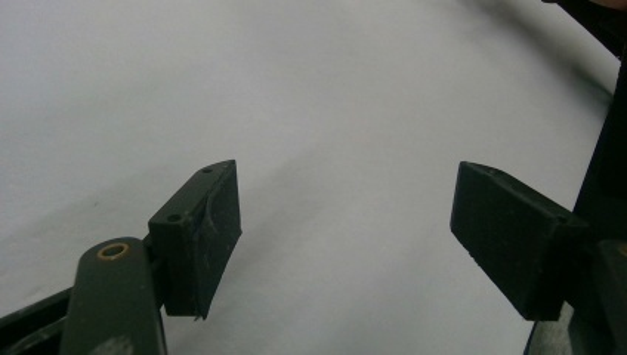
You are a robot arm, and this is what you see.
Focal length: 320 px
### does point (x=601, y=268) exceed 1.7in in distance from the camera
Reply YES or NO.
YES

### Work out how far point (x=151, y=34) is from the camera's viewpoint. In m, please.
0.171m

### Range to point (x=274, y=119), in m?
0.177m

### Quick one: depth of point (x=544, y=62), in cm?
34.6cm

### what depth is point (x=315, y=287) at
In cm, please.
14.2cm

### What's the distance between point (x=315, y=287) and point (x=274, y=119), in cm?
9.1cm

